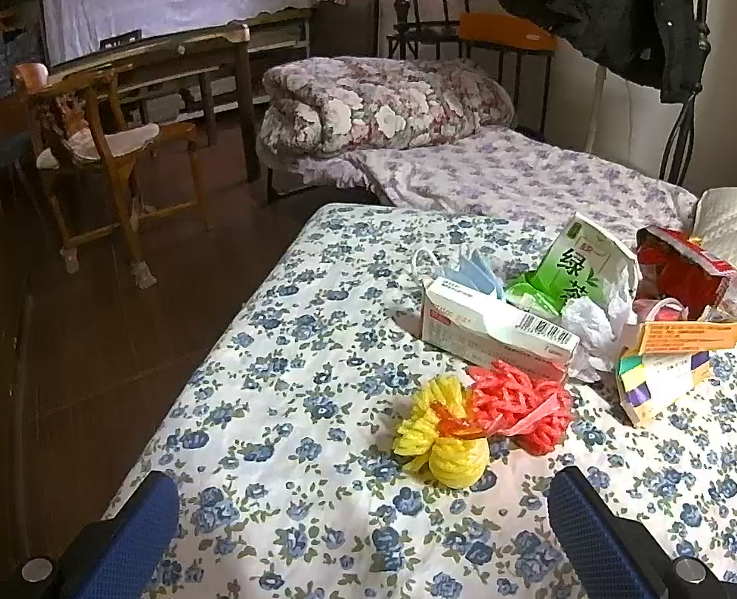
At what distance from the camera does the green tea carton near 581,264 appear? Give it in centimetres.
31.8 centimetres
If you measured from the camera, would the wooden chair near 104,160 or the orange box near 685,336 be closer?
the orange box
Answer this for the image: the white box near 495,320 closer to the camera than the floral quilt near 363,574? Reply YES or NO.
NO
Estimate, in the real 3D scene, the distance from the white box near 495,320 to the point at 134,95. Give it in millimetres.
2111 millimetres
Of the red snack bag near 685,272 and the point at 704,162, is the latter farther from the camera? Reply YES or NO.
YES
